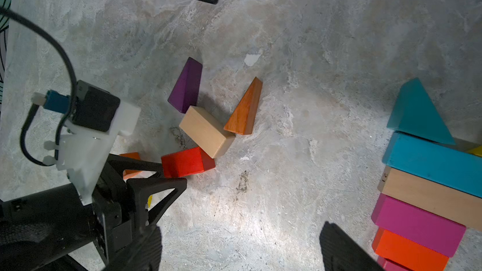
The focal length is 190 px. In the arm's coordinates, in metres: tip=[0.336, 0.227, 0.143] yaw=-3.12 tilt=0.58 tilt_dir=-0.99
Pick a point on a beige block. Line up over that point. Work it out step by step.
Beige block: pixel (201, 127)
Spot straight below the gripper: (278, 189)
Error right in the image ≈ -0.084 m
Error up in the image ≈ 0.066 m
Image right, in the arm's axes = (cos(yaw), sin(yaw)) = (cos(-3.12), sin(-3.12)) = (-1.000, -0.022)
Image up, in the arm's axes = (-sin(yaw), cos(yaw)) = (0.022, -1.000)
Move = error right × image right + error up × image up = -0.084 × (-1.000, -0.022) + 0.066 × (0.022, -1.000) = (0.085, -0.064) m
Goal = tip + move = (0.336, 0.227) + (0.085, -0.064) = (0.421, 0.163) m
Length of the move = √(0.085² + (-0.064)²) = 0.106 m
Lined up before moving (within 0.02 m)? 0.106 ≥ 0.02, so no
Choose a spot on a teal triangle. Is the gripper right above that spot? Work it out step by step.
Teal triangle: pixel (415, 118)
Spot straight below the gripper: (278, 189)
Error right in the image ≈ 0.117 m
Error up in the image ≈ 0.070 m
Image right, in the arm's axes = (cos(yaw), sin(yaw)) = (cos(-3.12), sin(-3.12)) = (-1.000, -0.022)
Image up, in the arm's axes = (-sin(yaw), cos(yaw)) = (0.022, -1.000)
Move = error right × image right + error up × image up = 0.117 × (-1.000, -0.022) + 0.070 × (0.022, -1.000) = (-0.115, -0.073) m
Goal = tip + move = (0.336, 0.227) + (-0.115, -0.073) = (0.221, 0.154) m
Length of the move = √((-0.115)² + (-0.073)²) = 0.136 m
Lined up (within 0.02 m)? 0.136 ≥ 0.02, so no
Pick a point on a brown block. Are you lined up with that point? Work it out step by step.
Brown block: pixel (441, 200)
Spot straight below the gripper: (278, 189)
Error right in the image ≈ 0.139 m
Error up in the image ≈ 0.004 m
Image right, in the arm's axes = (cos(yaw), sin(yaw)) = (cos(-3.12), sin(-3.12)) = (-1.000, -0.022)
Image up, in the arm's axes = (-sin(yaw), cos(yaw)) = (0.022, -1.000)
Move = error right × image right + error up × image up = 0.139 × (-1.000, -0.022) + 0.004 × (0.022, -1.000) = (-0.139, -0.007) m
Goal = tip + move = (0.336, 0.227) + (-0.139, -0.007) = (0.197, 0.220) m
Length of the move = √((-0.139)² + (-0.007)²) = 0.139 m
Lined up (within 0.02 m)? 0.139 ≥ 0.02, so no
